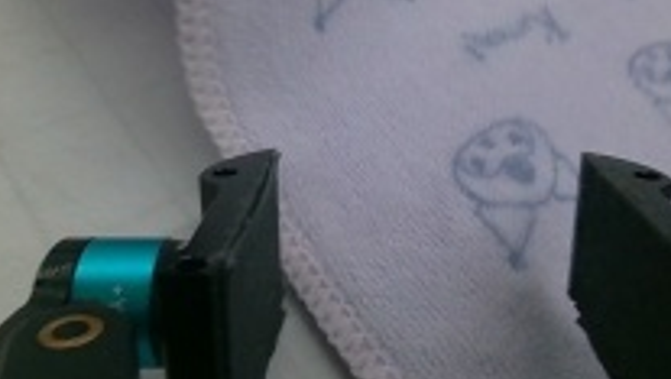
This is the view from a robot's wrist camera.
(1) Let me check the distance from point 267,218 to point 481,105. Use millimetres.
Solution: 55
(2) What's the camera's distance to point 115,114 (millimetres)?
Solution: 126
(3) Distance to point 481,105 exceeds distance to point 225,267 by how much (millimetres)?
Solution: 55
